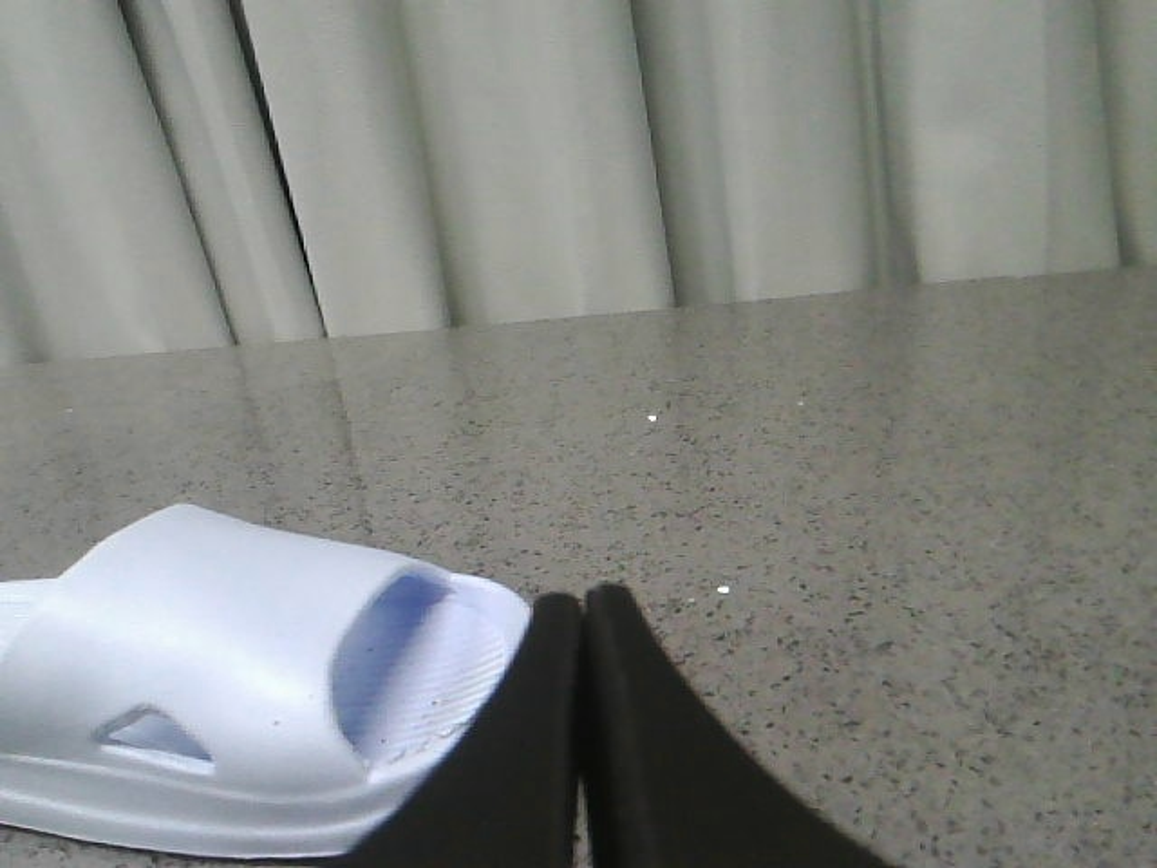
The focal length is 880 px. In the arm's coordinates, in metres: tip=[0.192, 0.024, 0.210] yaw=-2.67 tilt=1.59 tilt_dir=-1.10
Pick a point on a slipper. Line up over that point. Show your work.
Slipper: at (237, 695)
Spot straight below the gripper: below the picture
Offset right in the picture ≈ -0.091 m
Offset up in the picture ≈ 0.079 m
Picture right, in the arm's axes = (cos(yaw), sin(yaw)) = (cos(-2.67), sin(-2.67)) = (-0.891, -0.454)
Picture up, in the arm's axes = (-sin(yaw), cos(yaw)) = (0.454, -0.891)
Move = offset right × picture right + offset up × picture up = -0.091 × (-0.891, -0.454) + 0.079 × (0.454, -0.891) = (0.117, -0.029) m
Goal = tip + move = (0.192, 0.024) + (0.117, -0.029) = (0.309, -0.005) m
Length of the move = √(0.117² + (-0.029)²) = 0.121 m
Lined up before moving (within 0.02 m)? 0.121 ≥ 0.02, so no
